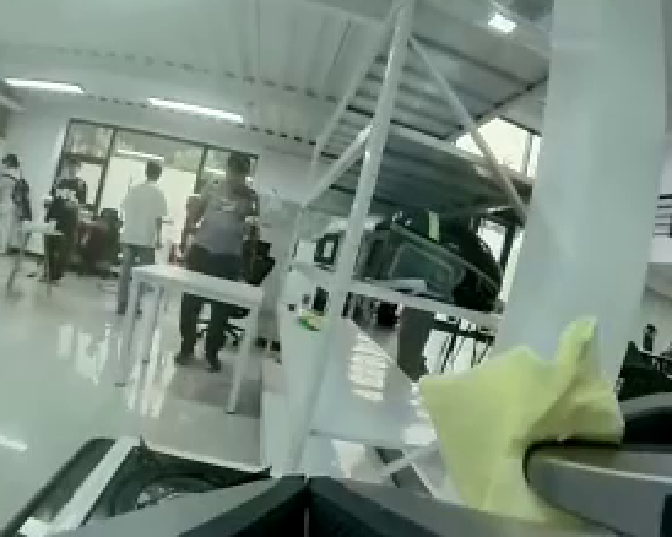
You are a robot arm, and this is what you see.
Operator: Work out how far the cloth near (518, 420) is from the camera's viewpoint.
1) 7 cm
2) 14 cm
3) 30 cm
Robot: 2
Operator: Work out how far the spot at pixel (516, 307) is from the camera's viewpoint.
1) 92 cm
2) 131 cm
Robot: 1
Operator: Next: the stove near (163, 476) or the spot at pixel (192, 415), which is closer to the camera?
1) the stove near (163, 476)
2) the spot at pixel (192, 415)
Robot: 1
Operator: distance from the cloth near (518, 420) to the stove near (163, 476)?
1) 66 cm
2) 46 cm
Robot: 2
Operator: Am I right that the spot at pixel (374, 364) is closer to the camera than the spot at pixel (253, 521), or not?
1) No
2) Yes
Robot: 1
